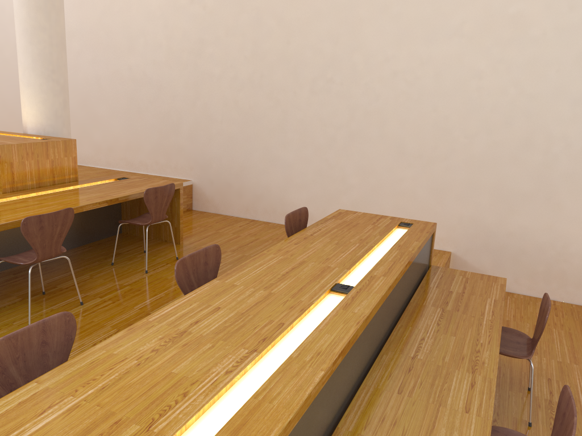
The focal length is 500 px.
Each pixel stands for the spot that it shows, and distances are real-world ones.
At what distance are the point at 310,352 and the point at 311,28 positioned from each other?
428 cm

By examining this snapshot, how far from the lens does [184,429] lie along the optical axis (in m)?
1.34

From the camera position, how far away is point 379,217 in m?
3.81

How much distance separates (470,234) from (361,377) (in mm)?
3230

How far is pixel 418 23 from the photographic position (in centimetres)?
482

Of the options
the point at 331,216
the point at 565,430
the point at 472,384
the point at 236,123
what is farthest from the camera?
the point at 236,123

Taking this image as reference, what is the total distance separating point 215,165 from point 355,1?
7.92 feet

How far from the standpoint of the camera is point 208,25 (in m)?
5.74

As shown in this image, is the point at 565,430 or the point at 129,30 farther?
the point at 129,30

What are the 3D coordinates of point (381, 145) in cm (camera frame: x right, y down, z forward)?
(93, -75, 520)

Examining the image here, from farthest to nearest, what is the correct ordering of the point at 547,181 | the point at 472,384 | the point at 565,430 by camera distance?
the point at 547,181
the point at 472,384
the point at 565,430

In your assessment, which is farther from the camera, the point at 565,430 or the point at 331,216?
the point at 331,216

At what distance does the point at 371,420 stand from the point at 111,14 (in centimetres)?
603

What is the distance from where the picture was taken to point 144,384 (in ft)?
4.98

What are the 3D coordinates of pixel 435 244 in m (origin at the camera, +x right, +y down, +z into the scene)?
(1.48, 0.27, 5.17)

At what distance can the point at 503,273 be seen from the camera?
4953 millimetres

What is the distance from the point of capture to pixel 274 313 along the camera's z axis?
2.05 m

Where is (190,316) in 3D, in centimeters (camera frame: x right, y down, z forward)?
(-40, 39, 198)

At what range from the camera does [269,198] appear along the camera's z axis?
19.2 ft

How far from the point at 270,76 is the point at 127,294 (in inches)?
118

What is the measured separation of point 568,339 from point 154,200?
11.5ft

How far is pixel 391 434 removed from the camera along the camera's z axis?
1830 millimetres

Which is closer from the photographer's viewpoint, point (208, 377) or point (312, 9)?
point (208, 377)
